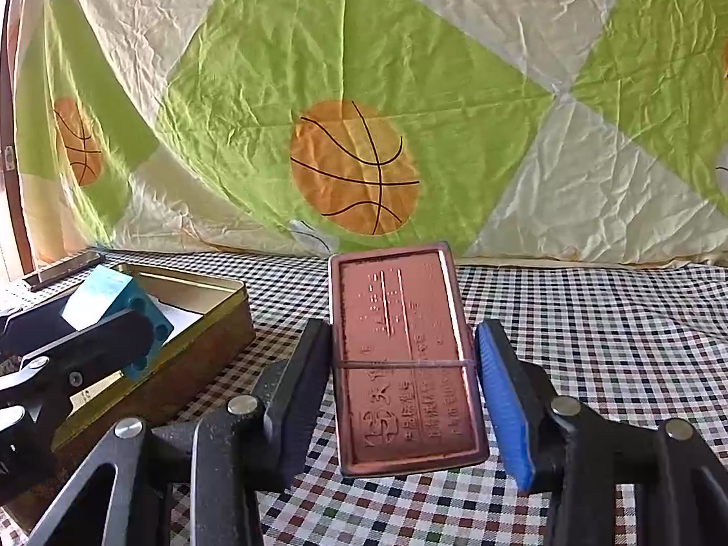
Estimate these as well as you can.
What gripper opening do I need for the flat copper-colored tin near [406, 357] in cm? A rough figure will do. 4 centimeters
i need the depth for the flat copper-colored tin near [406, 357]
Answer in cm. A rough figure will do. 11 centimeters
